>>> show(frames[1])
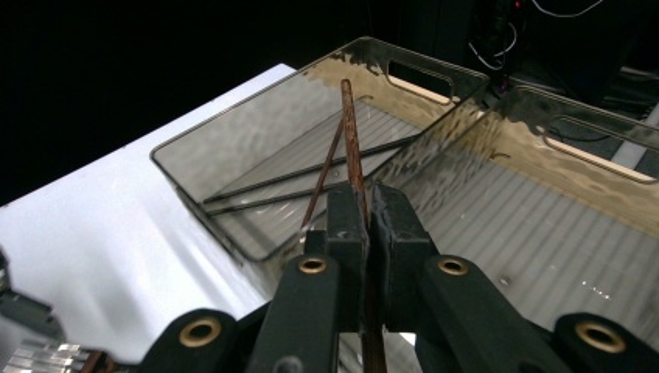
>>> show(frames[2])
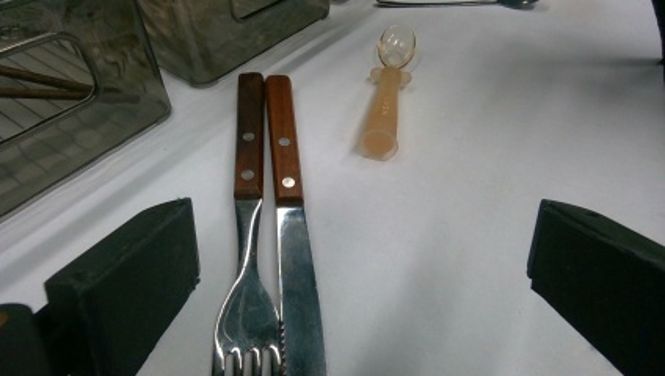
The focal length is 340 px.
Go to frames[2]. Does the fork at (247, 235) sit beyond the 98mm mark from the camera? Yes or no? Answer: Yes
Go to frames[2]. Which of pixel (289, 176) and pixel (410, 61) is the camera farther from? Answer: Pixel (410, 61)
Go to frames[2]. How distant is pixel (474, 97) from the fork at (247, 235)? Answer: 182mm
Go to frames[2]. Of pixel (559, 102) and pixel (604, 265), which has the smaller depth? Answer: Pixel (604, 265)
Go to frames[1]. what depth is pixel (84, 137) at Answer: 625mm
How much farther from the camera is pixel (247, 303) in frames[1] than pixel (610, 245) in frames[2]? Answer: 191mm
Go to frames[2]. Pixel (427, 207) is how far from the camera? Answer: 170mm
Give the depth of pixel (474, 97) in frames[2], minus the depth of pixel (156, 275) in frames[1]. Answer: -46mm
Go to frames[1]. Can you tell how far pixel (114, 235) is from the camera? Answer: 317mm
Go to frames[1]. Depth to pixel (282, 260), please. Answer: 202mm
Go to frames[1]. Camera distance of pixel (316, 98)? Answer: 376mm
